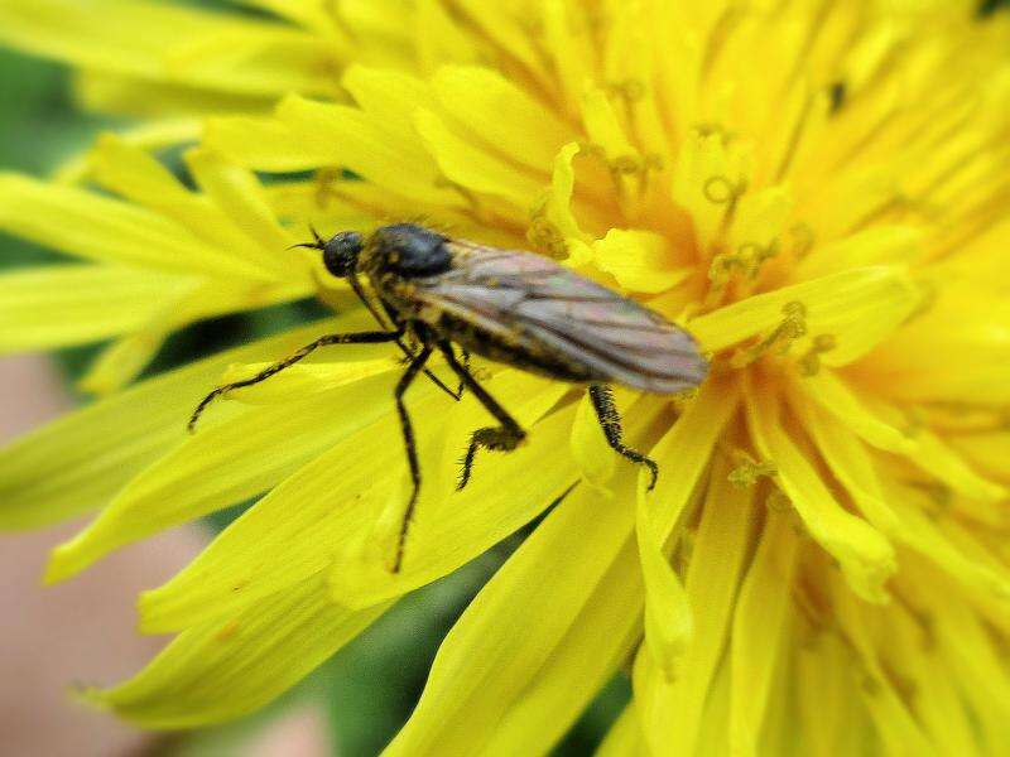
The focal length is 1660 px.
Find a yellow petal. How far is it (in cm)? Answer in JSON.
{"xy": [332, 517], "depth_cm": 3.9}
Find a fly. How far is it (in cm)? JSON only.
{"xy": [496, 329], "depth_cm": 3.8}
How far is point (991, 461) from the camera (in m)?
0.044
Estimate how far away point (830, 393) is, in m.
0.040
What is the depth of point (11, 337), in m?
0.044
